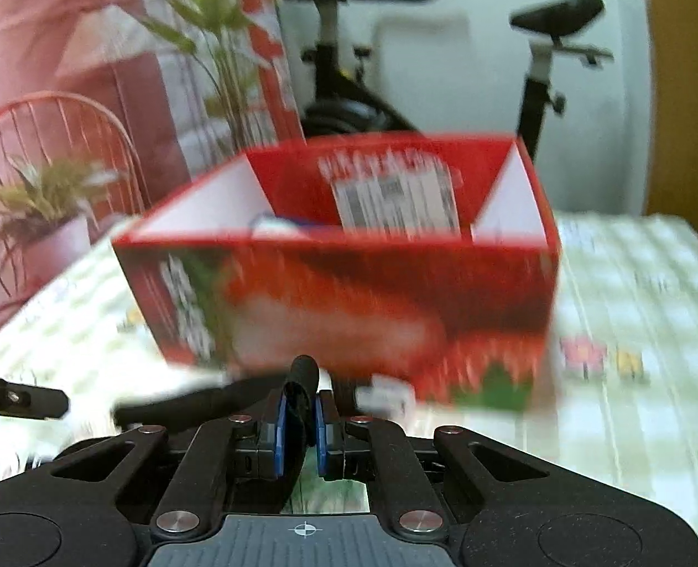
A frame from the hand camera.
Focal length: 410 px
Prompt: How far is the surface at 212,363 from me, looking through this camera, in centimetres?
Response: I'd estimate 32.3 centimetres.

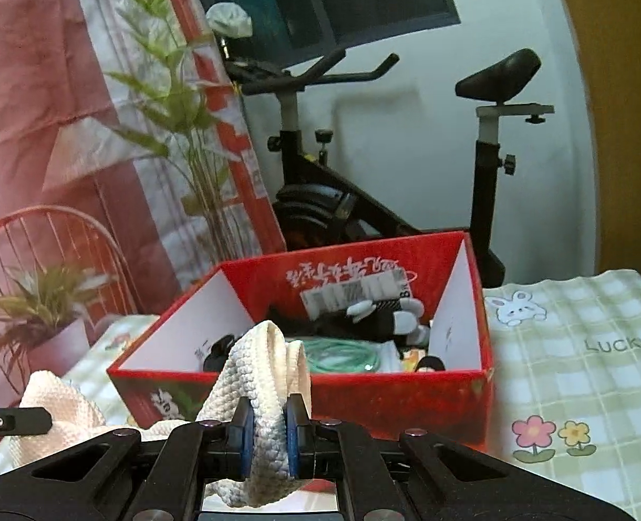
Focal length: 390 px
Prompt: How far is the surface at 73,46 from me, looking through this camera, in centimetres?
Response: I'd estimate 64.7 centimetres.

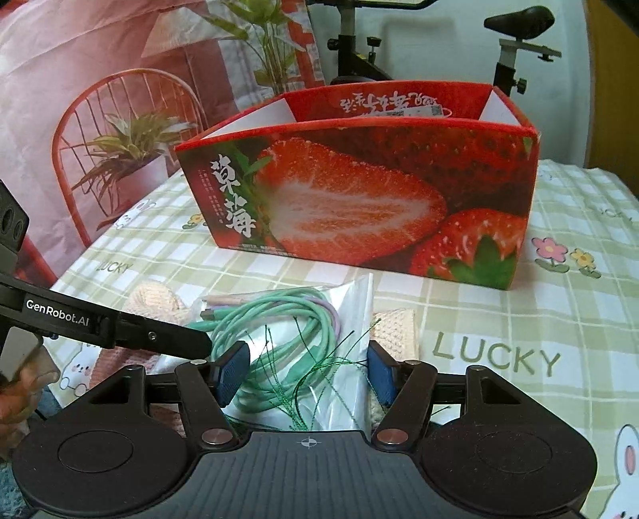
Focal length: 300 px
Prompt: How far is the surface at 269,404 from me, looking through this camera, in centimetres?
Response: I'd estimate 13.8 centimetres.

